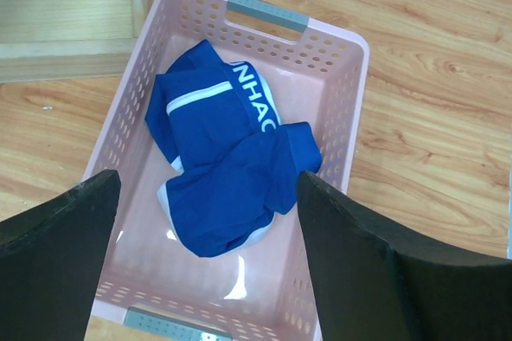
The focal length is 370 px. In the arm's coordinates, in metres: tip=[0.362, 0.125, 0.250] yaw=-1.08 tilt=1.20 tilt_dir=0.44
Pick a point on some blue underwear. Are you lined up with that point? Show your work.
Blue underwear: at (230, 156)
Where the gripper would land if lowered vertically: (189, 223)
Error right in the image ≈ 0.036 m
Error up in the image ≈ 0.060 m
Image right, in the arm's axes = (cos(yaw), sin(yaw)) = (cos(-1.08), sin(-1.08)) = (0.471, -0.882)
Image up, in the arm's axes = (-sin(yaw), cos(yaw)) = (0.882, 0.471)
Move = error right * image right + error up * image up = 0.036 * (0.471, -0.882) + 0.060 * (0.882, 0.471) = (0.070, -0.003) m
New position = tip + move = (0.362, 0.125) + (0.070, -0.003) = (0.432, 0.122) m
Distance to move = sqrt(0.070^2 + (-0.003)^2) = 0.070 m
Lined up (within 0.02 m)? 0.070 >= 0.02, so no
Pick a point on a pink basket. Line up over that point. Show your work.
Pink basket: at (118, 125)
Where the gripper would land if lowered vertically: (189, 223)
Error right in the image ≈ -0.066 m
Error up in the image ≈ 0.081 m
Image right, in the arm's axes = (cos(yaw), sin(yaw)) = (cos(-1.08), sin(-1.08)) = (0.471, -0.882)
Image up, in the arm's axes = (-sin(yaw), cos(yaw)) = (0.882, 0.471)
Move = error right * image right + error up * image up = -0.066 * (0.471, -0.882) + 0.081 * (0.882, 0.471) = (0.040, 0.096) m
New position = tip + move = (0.362, 0.125) + (0.040, 0.096) = (0.402, 0.221) m
Distance to move = sqrt(0.040^2 + 0.096^2) = 0.104 m
Lined up before the move (within 0.02 m)? 0.104 >= 0.02, so no
